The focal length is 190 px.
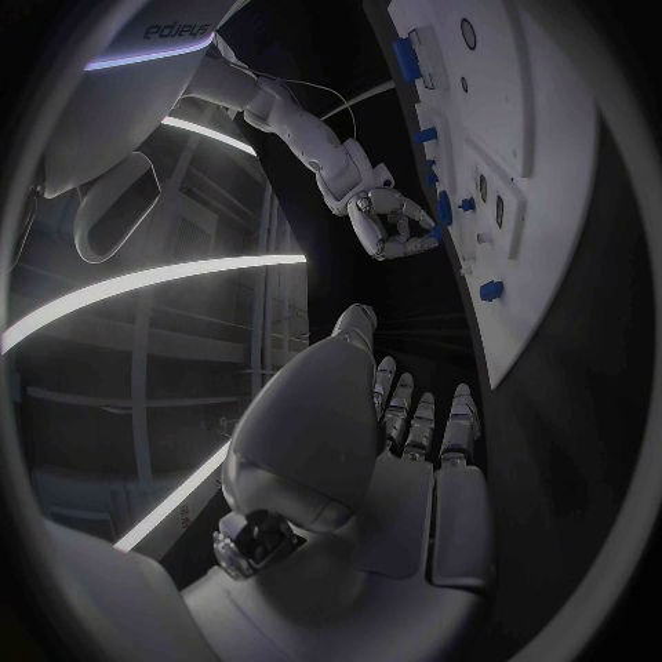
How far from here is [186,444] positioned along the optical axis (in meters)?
1.664

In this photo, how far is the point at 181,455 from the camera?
1576mm

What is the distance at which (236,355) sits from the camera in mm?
2090

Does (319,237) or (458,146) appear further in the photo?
(319,237)

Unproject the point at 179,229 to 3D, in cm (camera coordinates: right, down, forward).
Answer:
(-190.0, -100.7, 174.8)

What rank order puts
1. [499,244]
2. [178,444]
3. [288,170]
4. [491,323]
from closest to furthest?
[499,244]
[491,323]
[288,170]
[178,444]

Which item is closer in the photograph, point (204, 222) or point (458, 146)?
point (458, 146)

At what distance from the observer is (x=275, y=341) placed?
272.3 cm

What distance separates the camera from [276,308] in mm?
2853

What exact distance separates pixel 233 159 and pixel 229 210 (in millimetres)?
855

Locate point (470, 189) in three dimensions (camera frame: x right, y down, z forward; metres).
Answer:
(0.139, -0.116, 0.143)

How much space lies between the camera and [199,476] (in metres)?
1.052

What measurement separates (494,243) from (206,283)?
105.36 inches

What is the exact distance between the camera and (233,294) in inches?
96.91

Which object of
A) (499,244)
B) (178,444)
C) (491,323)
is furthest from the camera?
(178,444)

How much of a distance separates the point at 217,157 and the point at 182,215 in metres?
1.117

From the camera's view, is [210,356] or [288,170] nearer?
[288,170]

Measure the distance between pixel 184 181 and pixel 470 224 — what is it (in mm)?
3086

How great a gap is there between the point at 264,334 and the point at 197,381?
0.998m

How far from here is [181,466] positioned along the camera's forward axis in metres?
1.543

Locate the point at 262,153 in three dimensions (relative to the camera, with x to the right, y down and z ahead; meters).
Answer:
(-0.516, -1.026, 1.082)

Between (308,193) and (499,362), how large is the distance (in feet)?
4.443

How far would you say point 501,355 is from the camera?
0.143 m
